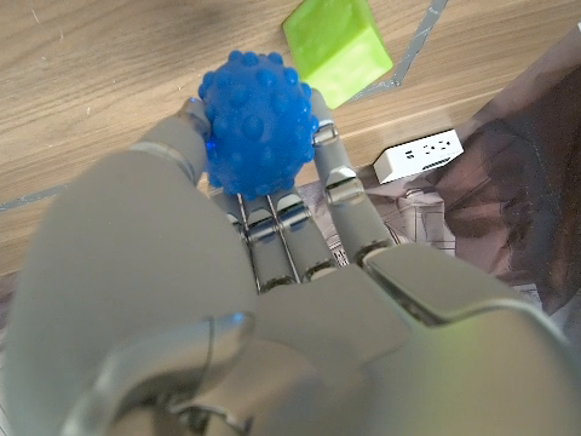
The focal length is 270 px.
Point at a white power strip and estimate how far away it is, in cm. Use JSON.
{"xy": [421, 156], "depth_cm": 51.1}
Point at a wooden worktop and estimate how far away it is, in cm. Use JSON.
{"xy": [24, 109], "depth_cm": 21.8}
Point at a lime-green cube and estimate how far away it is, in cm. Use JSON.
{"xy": [337, 45], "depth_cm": 17.8}
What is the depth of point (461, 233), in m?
0.544
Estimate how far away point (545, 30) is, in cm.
30.6
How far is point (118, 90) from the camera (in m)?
0.225
